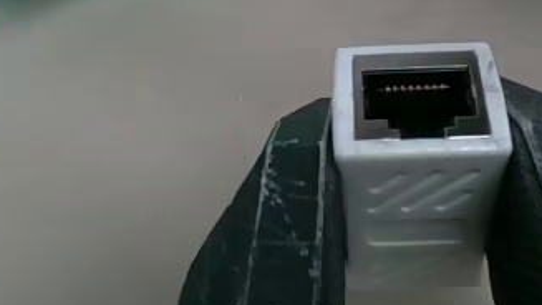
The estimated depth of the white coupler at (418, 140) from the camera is 3 inches.
